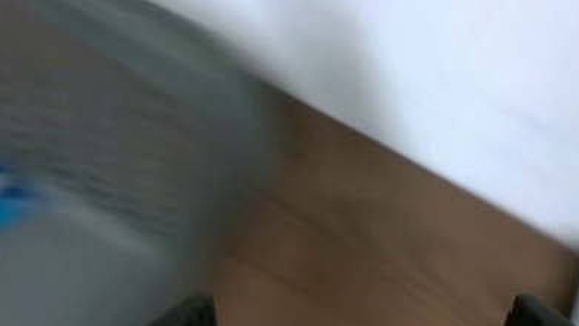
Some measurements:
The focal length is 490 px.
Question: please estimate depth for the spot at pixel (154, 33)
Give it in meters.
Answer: approximately 0.603 meters

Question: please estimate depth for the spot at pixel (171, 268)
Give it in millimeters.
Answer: approximately 474 millimeters

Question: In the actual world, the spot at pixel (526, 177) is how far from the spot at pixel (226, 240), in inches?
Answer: approximately 13.0 inches

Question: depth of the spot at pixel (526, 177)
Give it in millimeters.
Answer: approximately 509 millimeters

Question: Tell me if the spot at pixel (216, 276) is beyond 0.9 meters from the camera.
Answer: nope

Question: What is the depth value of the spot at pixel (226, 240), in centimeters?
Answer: approximately 49.5 centimeters

